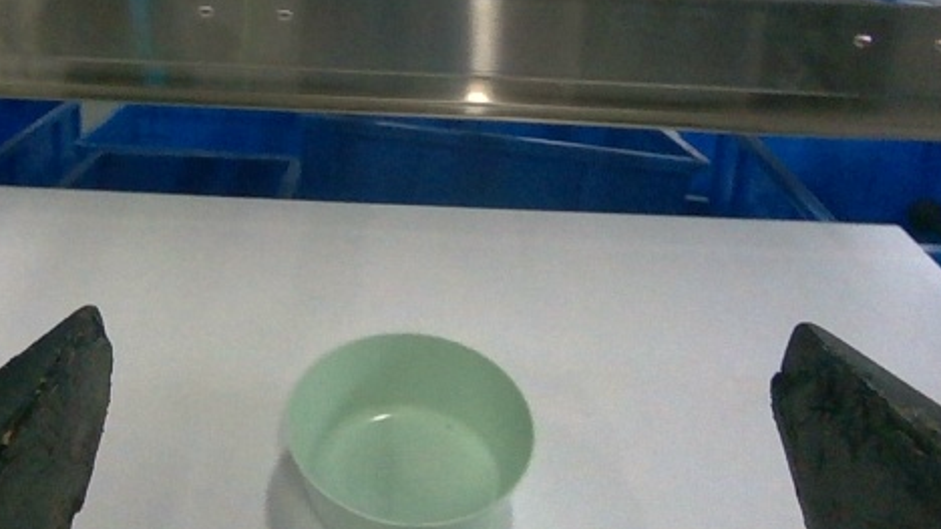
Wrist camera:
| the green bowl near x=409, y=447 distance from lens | 42.3 cm. |
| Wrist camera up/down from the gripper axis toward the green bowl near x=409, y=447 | Down. |
